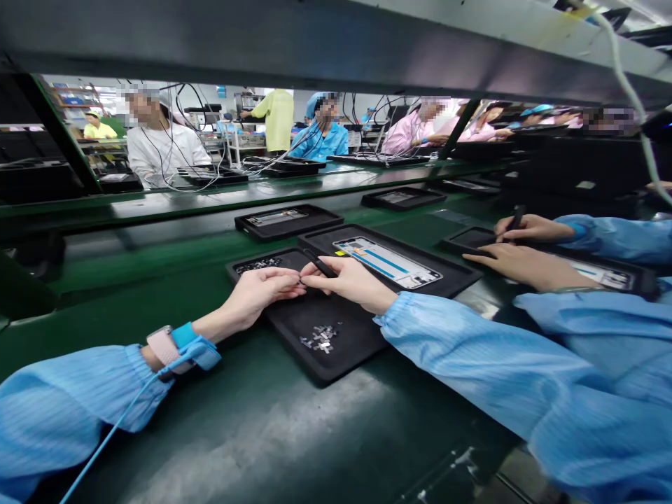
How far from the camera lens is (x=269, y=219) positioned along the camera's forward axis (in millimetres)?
547

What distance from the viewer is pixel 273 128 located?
2709 millimetres

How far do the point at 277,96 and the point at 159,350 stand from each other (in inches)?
139.96

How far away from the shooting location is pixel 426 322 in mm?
231

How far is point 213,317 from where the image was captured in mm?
184

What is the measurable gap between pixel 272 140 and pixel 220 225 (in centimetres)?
283.6

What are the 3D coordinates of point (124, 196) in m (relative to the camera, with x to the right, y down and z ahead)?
(-0.777, -0.282, 0.629)

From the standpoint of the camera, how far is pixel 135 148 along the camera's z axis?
0.94 m

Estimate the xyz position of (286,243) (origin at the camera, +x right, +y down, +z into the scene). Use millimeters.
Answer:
(-107, -25, 474)

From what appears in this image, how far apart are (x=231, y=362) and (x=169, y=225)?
50.1 cm

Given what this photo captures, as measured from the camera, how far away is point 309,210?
2.069 feet

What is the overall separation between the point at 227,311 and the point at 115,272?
0.912ft

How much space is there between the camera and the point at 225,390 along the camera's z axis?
189 millimetres

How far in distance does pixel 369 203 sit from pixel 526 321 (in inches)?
20.22

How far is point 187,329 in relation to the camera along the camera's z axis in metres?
0.17

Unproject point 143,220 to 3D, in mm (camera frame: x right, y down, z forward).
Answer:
(-541, -120, 497)

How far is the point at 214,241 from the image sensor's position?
1.447 feet

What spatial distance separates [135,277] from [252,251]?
8.52 inches
